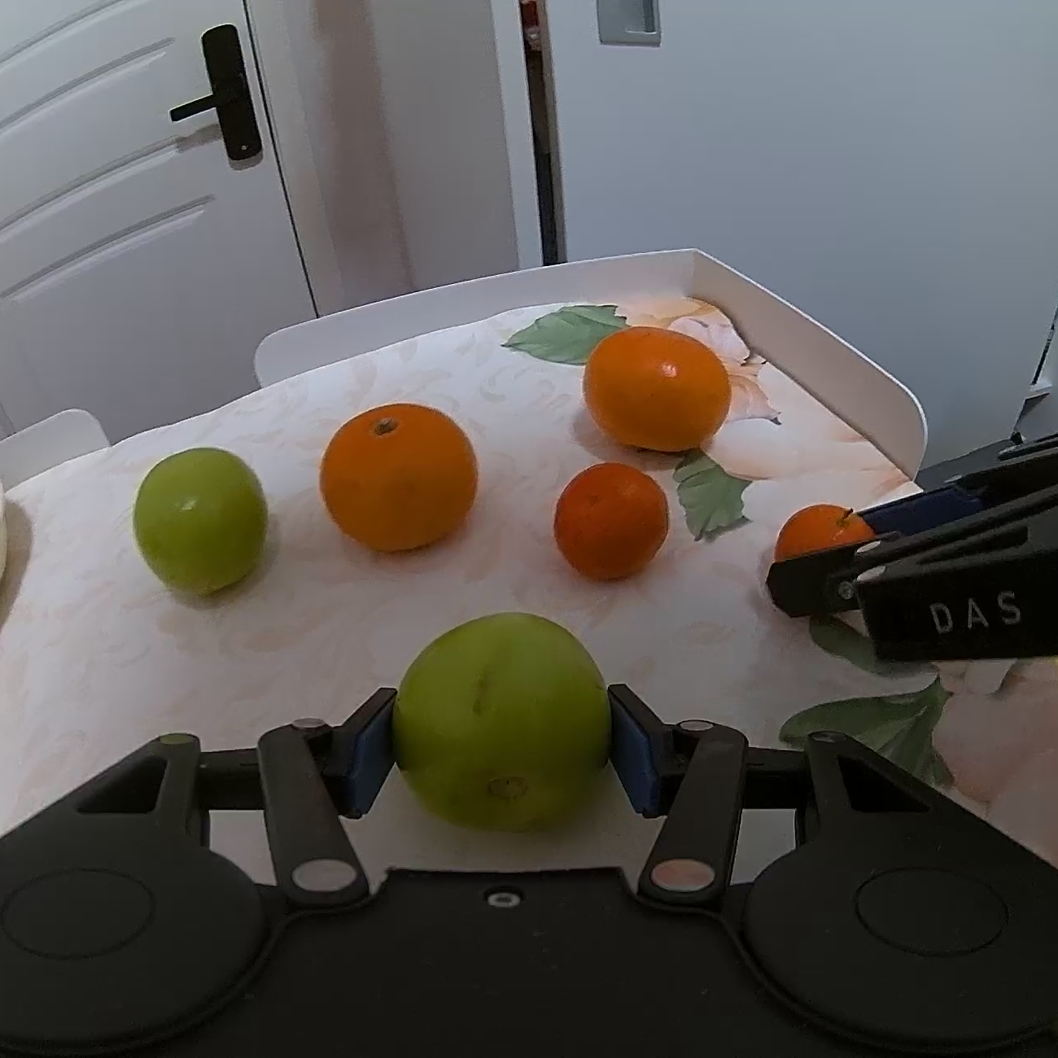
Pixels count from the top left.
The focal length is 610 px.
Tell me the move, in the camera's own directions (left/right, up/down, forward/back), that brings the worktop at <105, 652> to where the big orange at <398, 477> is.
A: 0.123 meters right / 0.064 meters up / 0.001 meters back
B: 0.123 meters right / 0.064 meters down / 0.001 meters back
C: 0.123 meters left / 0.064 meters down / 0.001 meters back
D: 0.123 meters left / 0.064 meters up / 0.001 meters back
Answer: A
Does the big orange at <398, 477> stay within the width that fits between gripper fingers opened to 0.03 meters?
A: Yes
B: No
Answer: B
